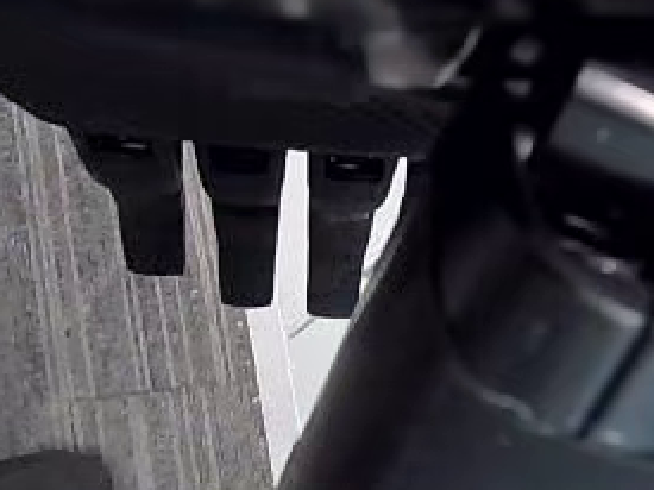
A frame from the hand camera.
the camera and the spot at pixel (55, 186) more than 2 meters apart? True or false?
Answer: False
